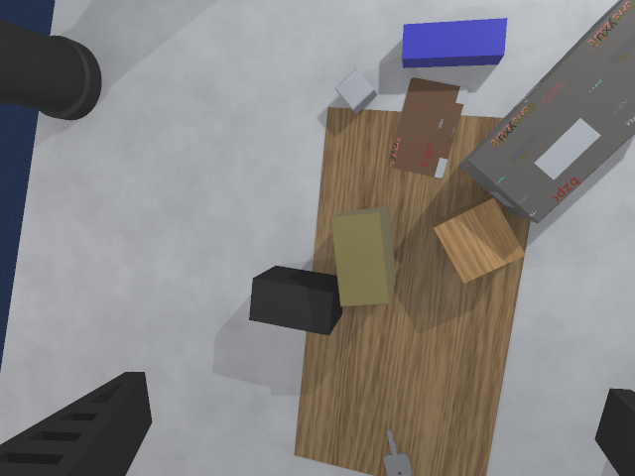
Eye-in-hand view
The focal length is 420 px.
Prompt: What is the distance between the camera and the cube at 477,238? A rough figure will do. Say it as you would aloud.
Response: thirty-six centimetres

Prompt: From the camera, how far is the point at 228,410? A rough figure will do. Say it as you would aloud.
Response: fifty centimetres

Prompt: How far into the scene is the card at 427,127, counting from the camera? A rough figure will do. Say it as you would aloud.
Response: forty centimetres

